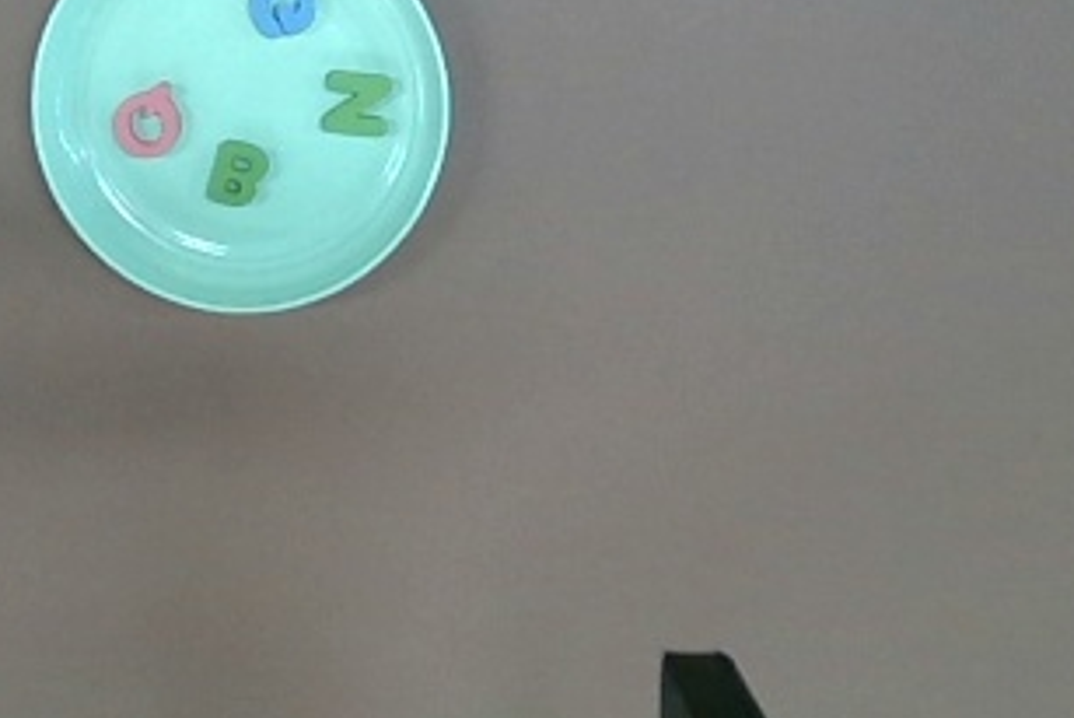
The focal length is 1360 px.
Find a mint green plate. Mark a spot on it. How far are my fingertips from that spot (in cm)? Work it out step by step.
Where the fingertips would meet: at (261, 681), depth ≈ 16.4 cm
Mint green plate: at (239, 75), depth ≈ 66.2 cm
Forward = object depth − fingertip depth = 66.2 − 16.4 = 49.8 cm
Right of the fingertips ≈ -4.3 cm
Down from the fingertips ≈ -11.5 cm
Distance = √(forward² + right² + down²) = √(49.8² + (-4.3)² + (-11.5)²) = 51.3 cm
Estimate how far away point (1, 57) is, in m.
0.666
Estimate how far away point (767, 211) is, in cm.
67.2
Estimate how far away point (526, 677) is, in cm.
71.8
